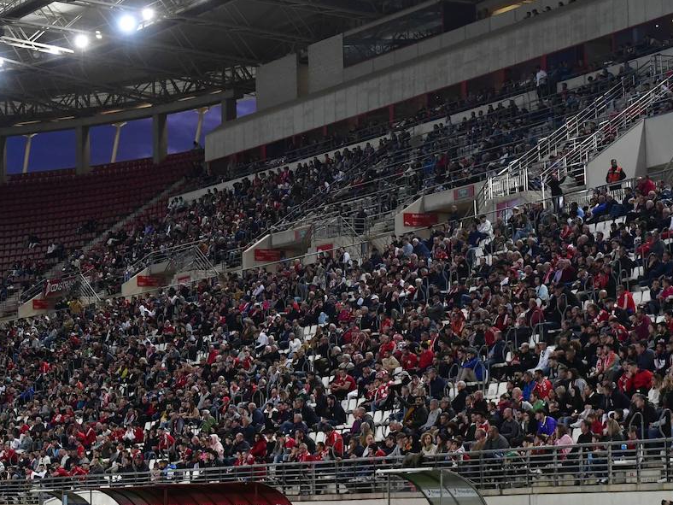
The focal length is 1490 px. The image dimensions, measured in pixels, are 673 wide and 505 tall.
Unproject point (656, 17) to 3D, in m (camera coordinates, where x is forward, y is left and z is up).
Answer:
(45.93, -9.90, 7.27)

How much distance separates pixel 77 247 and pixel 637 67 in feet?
97.0

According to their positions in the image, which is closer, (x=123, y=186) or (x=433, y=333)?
(x=433, y=333)

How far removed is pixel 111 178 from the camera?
70303 millimetres

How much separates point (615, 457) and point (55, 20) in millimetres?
39779

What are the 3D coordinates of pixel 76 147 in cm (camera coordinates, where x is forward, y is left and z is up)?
(7443, 1299, 525)

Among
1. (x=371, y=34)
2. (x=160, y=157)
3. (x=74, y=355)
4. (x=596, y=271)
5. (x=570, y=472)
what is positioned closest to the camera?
(x=570, y=472)

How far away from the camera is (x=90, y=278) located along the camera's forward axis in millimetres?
58554

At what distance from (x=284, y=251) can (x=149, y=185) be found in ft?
63.2

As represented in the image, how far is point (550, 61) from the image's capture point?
49643 mm

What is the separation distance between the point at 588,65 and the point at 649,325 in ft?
79.0

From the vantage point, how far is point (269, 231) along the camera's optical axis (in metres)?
50.6

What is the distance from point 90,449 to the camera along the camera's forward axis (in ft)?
129

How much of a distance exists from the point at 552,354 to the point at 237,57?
41.1 m

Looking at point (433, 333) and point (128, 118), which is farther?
point (128, 118)

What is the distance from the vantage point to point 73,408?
43287 millimetres

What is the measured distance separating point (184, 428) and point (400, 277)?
6.37m

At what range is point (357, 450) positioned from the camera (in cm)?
2853

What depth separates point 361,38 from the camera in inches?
2339

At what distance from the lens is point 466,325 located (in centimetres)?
3089

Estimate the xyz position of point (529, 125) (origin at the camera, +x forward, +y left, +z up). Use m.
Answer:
(44.64, -5.81, 3.82)

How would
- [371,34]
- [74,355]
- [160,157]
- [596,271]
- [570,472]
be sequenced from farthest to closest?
[160,157] > [371,34] > [74,355] > [596,271] > [570,472]

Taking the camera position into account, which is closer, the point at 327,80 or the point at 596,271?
the point at 596,271
